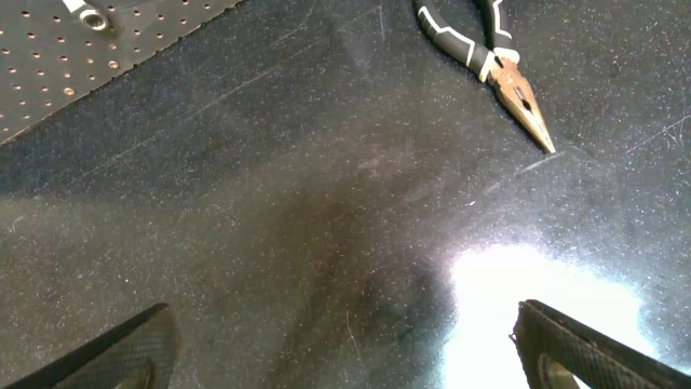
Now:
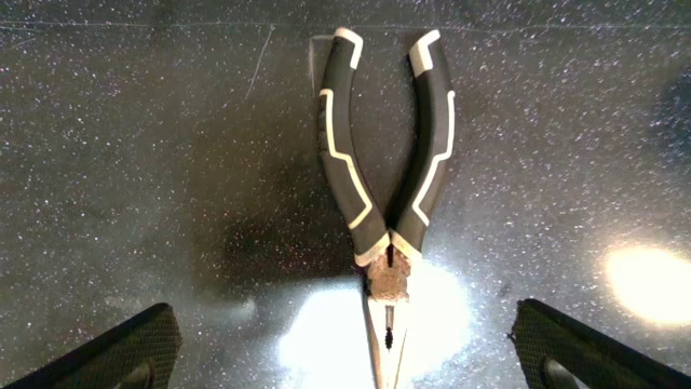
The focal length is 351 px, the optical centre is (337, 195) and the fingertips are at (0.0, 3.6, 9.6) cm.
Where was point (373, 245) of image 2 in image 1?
[485, 61]
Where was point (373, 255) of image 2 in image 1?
[488, 67]
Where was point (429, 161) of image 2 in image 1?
[492, 8]
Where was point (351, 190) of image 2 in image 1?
[457, 41]
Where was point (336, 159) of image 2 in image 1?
[442, 33]
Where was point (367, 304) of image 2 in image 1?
[500, 94]
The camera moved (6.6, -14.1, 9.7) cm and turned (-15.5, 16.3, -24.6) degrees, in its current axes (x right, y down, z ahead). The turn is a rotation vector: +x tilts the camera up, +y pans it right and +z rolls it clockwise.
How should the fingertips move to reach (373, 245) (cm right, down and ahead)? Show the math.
Same point in image 1: (485, 61)
Lens distortion: small
With the camera's turn undone = (485, 61) rotated by (15.5, -16.3, 24.6) degrees = (452, 20)
Shift in y = 20 − 245 = -225 px
Pixels from centre = 20 − 195 = -175 px
Depth = (focal length × move down − pixels from centre × move ahead) ÷ shift = (351 × (-14.1) − (-175) × 9.7) ÷ (-225) = (-4949.1 − (-1697.5)) ÷ (-225) = -3251.6 ÷ (-225) = 14.5 cm
Right of the camera = (x − centre x) × depth ÷ focal length = (373 − 337) × 14.5 ÷ 351 = 1.5 cm
Down from the camera = (y − centre y) × depth ÷ focal length = (245 − 195) × 14.5 ÷ 351 = 2.1 cm
From the fingertips = (right, down, depth) − fingertips = (1.5, 2.1, 14.5) − (0.0, 3.6, 9.6) = (1.5, -1.5, 4.9) cm
If I closed now, would that point be between the fingertips? no
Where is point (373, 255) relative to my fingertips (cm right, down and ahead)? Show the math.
Same point in image 1: (488, 67)
Lens distortion: small
With the camera's turn undone = (488, 67) rotated by (15.5, -16.3, 24.6) degrees = (451, 27)
Shift in y = 27 − 255 = -228 px
Pixels from centre = 27 − 195 = -168 px
Depth = (focal length × move down − pixels from centre × move ahead) ÷ shift = (351 × (-14.1) − (-168) × 9.7) ÷ (-228) = (-4949.1 − (-1629.6)) ÷ (-228) = -3319.5 ÷ (-228) = 14.6 cm
Right of the camera = (x − centre x) × depth ÷ focal length = (373 − 337) × 14.6 ÷ 351 = 1.5 cm
Down from the camera = (y − centre y) × depth ÷ focal length = (255 − 195) × 14.6 ÷ 351 = 2.5 cm
From the fingertips = (right, down, depth) − fingertips = (1.5, 2.5, 14.6) − (0.0, 3.6, 9.6) = (1.5, -1.1, 5.0) cm
If I closed now, would that point be between the fingertips? no
